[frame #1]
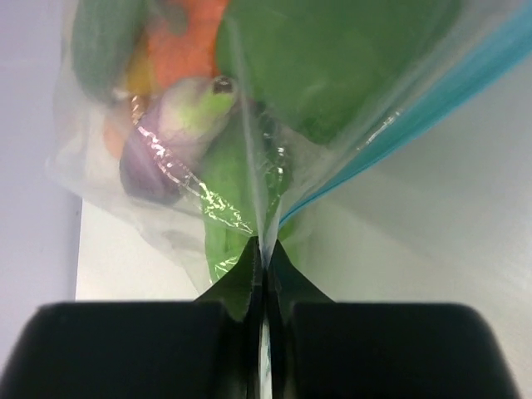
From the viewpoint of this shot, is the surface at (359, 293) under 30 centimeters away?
yes
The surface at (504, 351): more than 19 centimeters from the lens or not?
no
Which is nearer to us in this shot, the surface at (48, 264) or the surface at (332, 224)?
the surface at (332, 224)
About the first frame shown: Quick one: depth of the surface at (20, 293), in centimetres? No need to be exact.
41 centimeters
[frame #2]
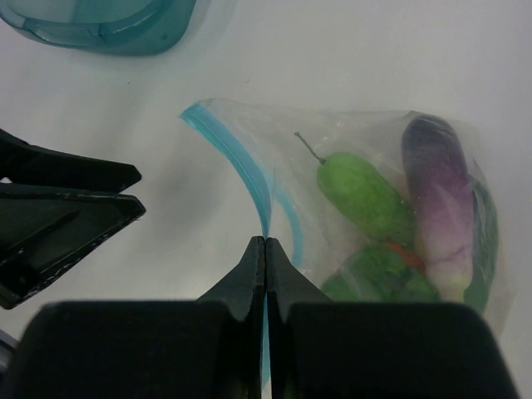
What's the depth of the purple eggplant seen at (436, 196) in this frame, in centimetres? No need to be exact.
32 centimeters
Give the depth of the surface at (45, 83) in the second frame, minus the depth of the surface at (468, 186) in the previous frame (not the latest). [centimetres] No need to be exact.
31 centimeters
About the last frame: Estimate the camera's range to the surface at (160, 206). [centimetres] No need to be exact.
38 centimeters
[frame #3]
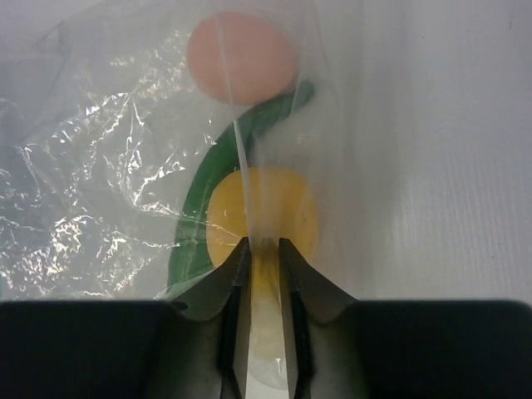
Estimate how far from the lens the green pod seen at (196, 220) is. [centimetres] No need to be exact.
22 centimeters
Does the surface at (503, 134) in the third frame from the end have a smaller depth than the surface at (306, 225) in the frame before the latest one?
yes
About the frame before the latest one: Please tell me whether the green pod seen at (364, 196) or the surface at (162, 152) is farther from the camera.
the surface at (162, 152)
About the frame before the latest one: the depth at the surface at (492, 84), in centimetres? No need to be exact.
35 centimeters
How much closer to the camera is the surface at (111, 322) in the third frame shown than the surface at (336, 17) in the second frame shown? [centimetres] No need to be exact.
36 centimeters
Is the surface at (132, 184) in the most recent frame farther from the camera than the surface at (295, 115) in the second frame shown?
no
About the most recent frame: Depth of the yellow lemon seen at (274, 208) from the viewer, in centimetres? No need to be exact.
17 centimeters
